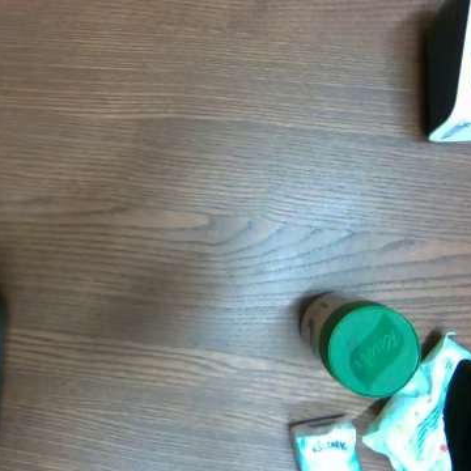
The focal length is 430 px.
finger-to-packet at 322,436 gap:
12.3 inches
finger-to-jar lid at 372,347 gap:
9.6 inches
